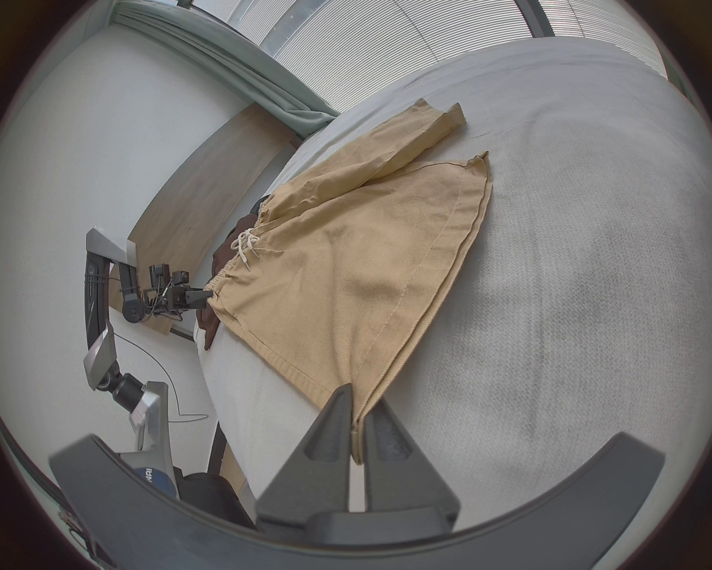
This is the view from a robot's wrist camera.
1. For the surface at (x=498, y=418) and the surface at (x=288, y=202), which is farther from the camera? Tell me briefly.
My answer is the surface at (x=288, y=202).
2. Is the camera more than 600 millimeters away from the surface at (x=229, y=194)? True or false?
true
3. What depth would a depth sensor at the camera report for the surface at (x=325, y=124)? Roughly is fine. Tell me briefly.
I'd say 995 millimeters.
4. Report the depth value at the surface at (x=279, y=124). Roughly is fine. Tell me briefly.
Roughly 1033 millimeters from the viewpoint.
5. Depth to the surface at (x=245, y=169), please. Roughly is fine. Tell me briefly.
About 928 millimeters.
